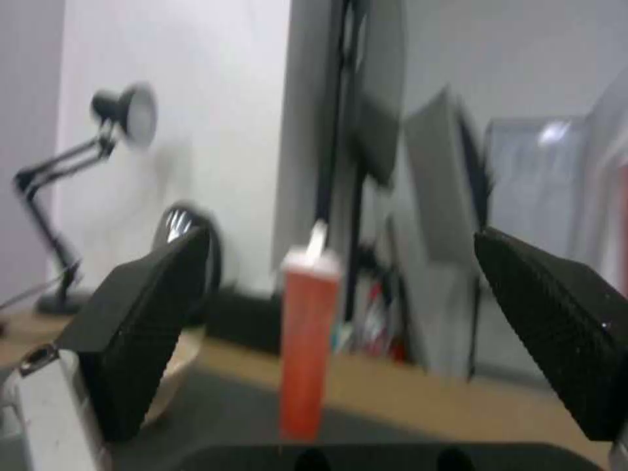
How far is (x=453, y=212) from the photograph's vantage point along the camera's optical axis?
158.8cm

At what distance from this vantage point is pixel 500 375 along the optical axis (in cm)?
258.9

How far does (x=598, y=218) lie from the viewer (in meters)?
0.834

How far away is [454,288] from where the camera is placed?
2652mm

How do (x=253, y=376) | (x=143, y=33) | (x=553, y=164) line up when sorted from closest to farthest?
1. (x=253, y=376)
2. (x=143, y=33)
3. (x=553, y=164)

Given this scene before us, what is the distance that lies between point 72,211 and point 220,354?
2.645 feet

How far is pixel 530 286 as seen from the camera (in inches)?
3.60

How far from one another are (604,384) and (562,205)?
2618 mm

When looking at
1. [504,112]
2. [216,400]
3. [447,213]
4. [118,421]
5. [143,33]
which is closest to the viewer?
[118,421]

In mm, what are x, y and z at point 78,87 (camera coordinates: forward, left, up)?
(1108, 835, 388)

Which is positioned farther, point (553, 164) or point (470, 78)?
point (470, 78)

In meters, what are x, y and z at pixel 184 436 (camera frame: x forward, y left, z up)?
(0.420, 0.174, -0.201)

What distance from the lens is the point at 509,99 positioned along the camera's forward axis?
2.514m

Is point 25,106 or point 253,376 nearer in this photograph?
point 253,376

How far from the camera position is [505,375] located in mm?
2578

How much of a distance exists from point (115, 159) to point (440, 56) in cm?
258.0

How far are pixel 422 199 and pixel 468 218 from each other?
357mm

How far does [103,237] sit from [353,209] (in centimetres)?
97.2

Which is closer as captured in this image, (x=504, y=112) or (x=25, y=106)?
(x=25, y=106)

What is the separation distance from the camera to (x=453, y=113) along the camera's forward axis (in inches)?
57.55

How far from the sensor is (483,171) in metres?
1.662

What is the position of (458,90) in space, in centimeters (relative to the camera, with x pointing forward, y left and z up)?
(264.3, -119.1, 90.1)

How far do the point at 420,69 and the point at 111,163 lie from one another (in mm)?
2506
